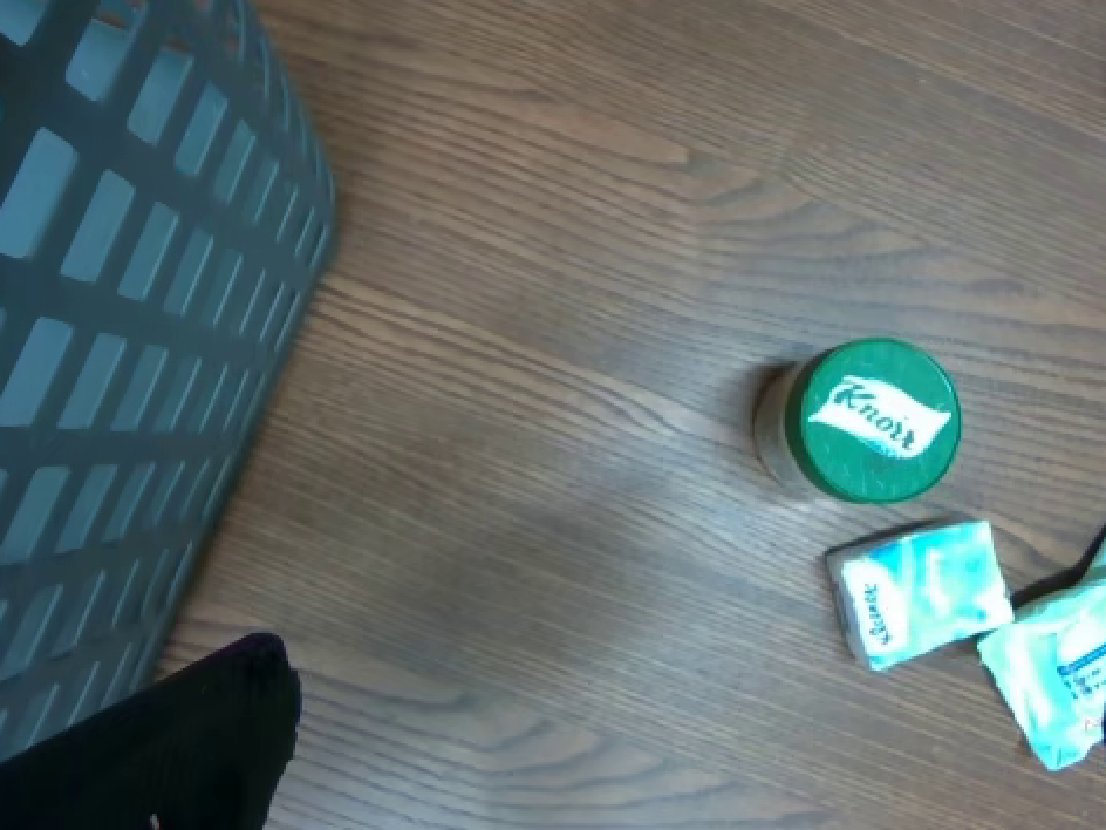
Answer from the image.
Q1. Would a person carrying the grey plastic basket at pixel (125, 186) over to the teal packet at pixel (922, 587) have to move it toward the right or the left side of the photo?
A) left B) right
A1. B) right

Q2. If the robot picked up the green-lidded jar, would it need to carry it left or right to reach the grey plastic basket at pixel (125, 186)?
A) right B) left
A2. B) left

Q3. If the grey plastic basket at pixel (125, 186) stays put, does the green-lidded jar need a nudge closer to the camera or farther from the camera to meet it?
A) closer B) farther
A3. A) closer

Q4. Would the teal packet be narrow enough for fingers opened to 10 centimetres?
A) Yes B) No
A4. A) Yes

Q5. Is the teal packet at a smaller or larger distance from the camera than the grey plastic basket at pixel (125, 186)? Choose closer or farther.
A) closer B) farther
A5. B) farther

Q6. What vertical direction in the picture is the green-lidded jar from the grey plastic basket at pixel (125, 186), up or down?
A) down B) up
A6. A) down

